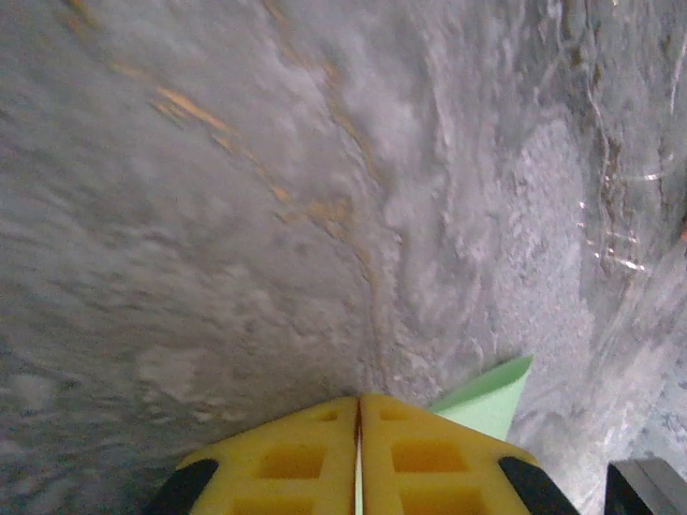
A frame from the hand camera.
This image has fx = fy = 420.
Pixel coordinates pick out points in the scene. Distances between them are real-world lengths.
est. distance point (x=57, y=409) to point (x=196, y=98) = 42 millimetres.
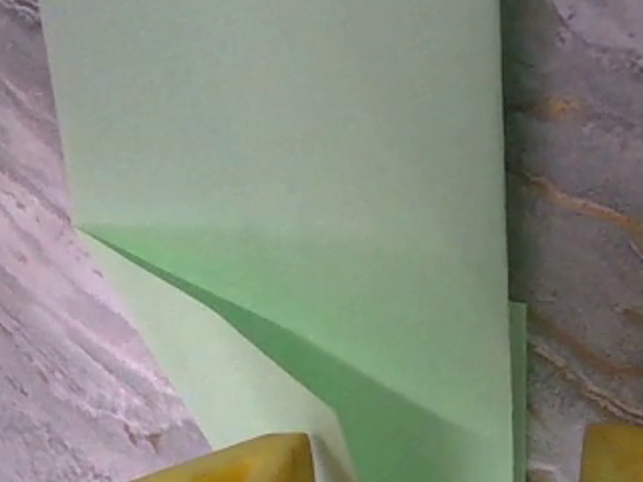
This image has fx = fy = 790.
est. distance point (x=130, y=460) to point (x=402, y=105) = 107 millimetres.
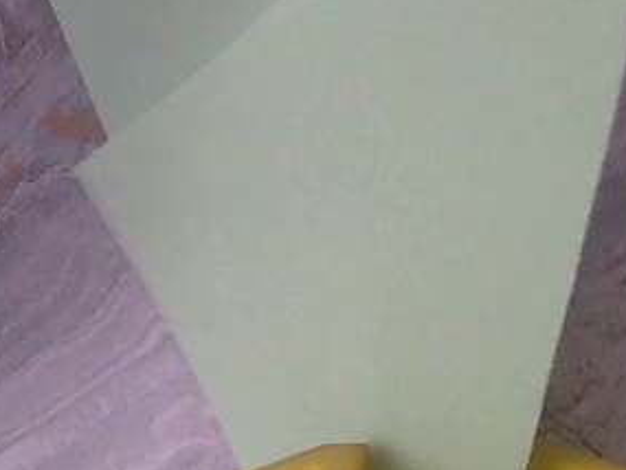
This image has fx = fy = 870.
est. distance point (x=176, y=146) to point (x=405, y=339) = 39 millimetres.
